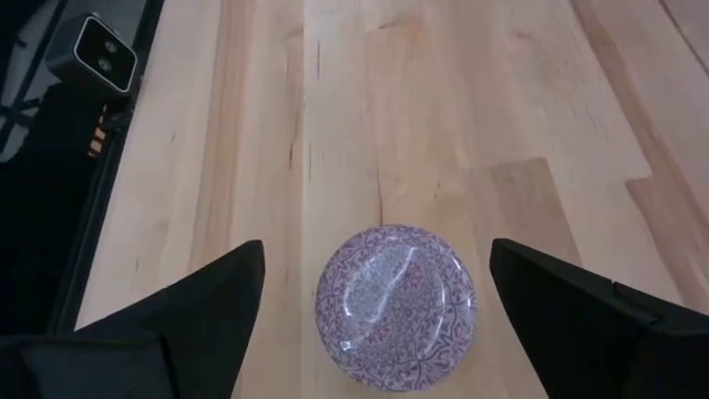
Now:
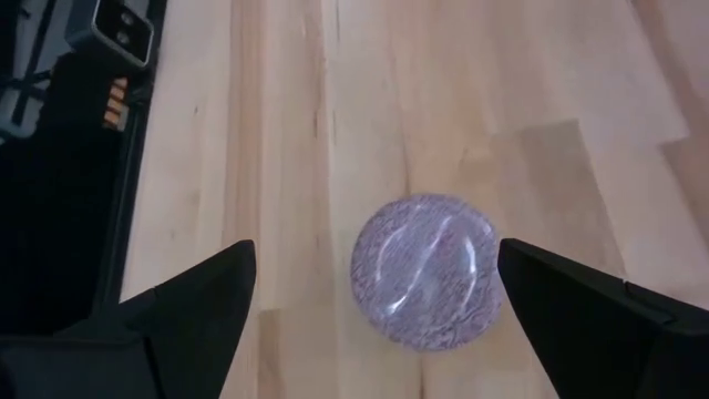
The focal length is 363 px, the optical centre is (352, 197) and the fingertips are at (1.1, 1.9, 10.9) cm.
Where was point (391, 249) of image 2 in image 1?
[357, 281]
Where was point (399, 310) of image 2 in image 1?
[362, 347]
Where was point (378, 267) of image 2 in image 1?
[343, 300]
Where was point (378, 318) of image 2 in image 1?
[340, 355]
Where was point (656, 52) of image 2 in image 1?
[619, 97]
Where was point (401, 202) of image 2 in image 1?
[370, 232]
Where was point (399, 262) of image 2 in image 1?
[365, 295]
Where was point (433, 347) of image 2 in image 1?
[397, 387]
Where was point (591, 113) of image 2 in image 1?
[559, 152]
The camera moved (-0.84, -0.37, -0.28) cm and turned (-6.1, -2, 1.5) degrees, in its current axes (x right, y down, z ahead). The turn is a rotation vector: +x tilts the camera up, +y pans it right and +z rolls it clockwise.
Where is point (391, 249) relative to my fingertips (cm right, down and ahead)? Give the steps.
Same point in image 1: (357, 281)
Lens distortion: small
With the camera's turn undone = (357, 281) rotated by (6.1, 2, -1.5) degrees = (371, 241)
Shift in x = 371 - 391 = -20 px
Pixels from centre = 371 - 352 = 19 px
Depth = (focal length × move right - pixels from centre × move ahead) / shift = (363 × (-0.84) - 19 × (-0.28)) / (-20) = (-304.92 - (-5.32)) / (-20) = -299.6 / (-20) = 15.0 cm
Right of the camera = (x - centre x) × depth / focal length = (391 - 352) × 15.0 / 363 = 1.6 cm
Down from the camera = (y - centre y) × depth / focal length = (249 - 197) × 15.0 / 363 = 2.1 cm
Offset = (right, down, depth) - fingertips = (1.6, 2.1, 15.0) - (1.1, 1.9, 10.9) = (0.5, 0.2, 4.1) cm
Between the fingers? no
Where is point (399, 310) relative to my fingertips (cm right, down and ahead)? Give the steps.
Same point in image 1: (362, 347)
Lens distortion: small
With the camera's turn undone = (362, 347) rotated by (6.1, 2, -1.5) degrees = (377, 303)
Shift in x = 377 - 399 = -22 px
Pixels from centre = 377 - 352 = 25 px
Depth = (focal length × move right - pixels from centre × move ahead) / shift = (363 × (-0.84) - 25 × (-0.28)) / (-22) = (-304.92 - (-7)) / (-22) = -297.92 / (-22) = 13.5 cm
Right of the camera = (x - centre x) × depth / focal length = (399 - 352) × 13.5 / 363 = 1.7 cm
Down from the camera = (y - centre y) × depth / focal length = (310 - 197) × 13.5 / 363 = 4.2 cm
Offset = (right, down, depth) - fingertips = (1.7, 4.2, 13.5) - (1.1, 1.9, 10.9) = (0.6, 2.3, 2.6) cm
Between the fingers? no
